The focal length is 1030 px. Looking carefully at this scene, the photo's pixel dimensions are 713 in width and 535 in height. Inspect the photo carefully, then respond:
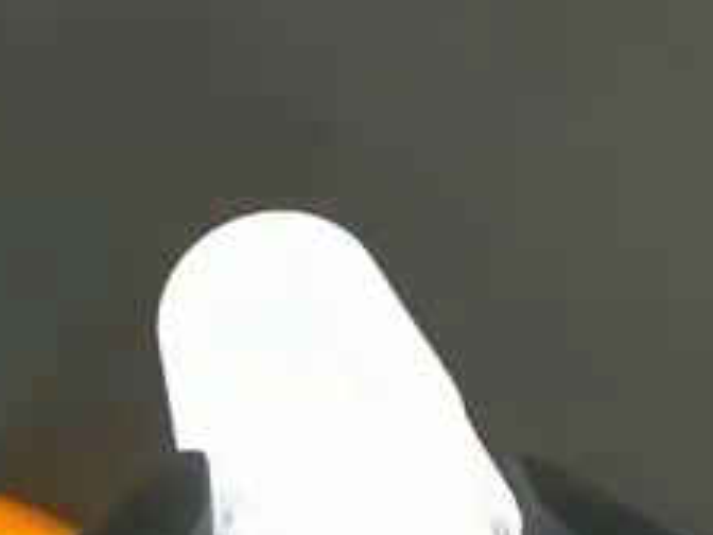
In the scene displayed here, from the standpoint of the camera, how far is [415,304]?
20.2 cm

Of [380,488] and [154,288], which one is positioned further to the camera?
[154,288]

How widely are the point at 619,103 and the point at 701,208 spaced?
1.14 inches

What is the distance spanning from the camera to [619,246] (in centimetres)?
21.1

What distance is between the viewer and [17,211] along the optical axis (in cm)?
17.9

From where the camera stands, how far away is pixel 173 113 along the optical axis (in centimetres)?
18.3

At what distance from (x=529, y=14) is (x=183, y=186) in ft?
0.235

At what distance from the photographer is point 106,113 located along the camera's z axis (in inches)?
7.07

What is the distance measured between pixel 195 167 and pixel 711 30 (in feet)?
0.337

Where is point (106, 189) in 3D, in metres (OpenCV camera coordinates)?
(-0.045, -0.014, 0.182)

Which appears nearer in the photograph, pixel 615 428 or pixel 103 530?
pixel 103 530

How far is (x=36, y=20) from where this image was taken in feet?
0.569

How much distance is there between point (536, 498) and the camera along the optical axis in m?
0.094

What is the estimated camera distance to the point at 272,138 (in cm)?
18.8

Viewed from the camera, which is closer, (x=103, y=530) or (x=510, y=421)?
(x=103, y=530)

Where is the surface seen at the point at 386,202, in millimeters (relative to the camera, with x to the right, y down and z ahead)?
(5, -12, 196)

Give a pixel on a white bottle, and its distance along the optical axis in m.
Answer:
[335, 447], 0.106 m

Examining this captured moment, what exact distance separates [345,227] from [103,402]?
56 mm
